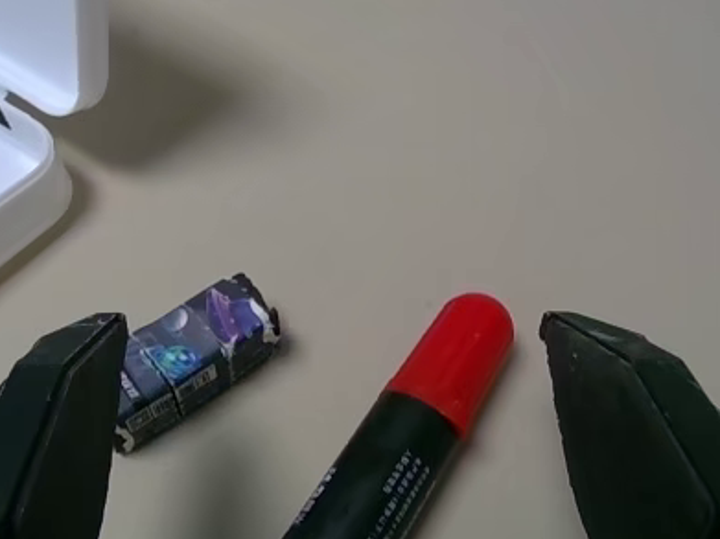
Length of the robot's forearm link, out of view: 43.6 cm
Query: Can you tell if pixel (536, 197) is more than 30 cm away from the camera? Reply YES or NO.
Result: NO
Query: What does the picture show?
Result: Between two dark gripper fingers, a black marker with a red cap and a small block in a space-themed wrapper lie on a pale surface, with part of an open white case at the upper left.
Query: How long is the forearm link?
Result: 43.6 cm
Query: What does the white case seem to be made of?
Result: Smooth plastic
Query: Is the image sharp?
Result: It is fairly soft and slightly blurry, though the main objects are still easy to make out.
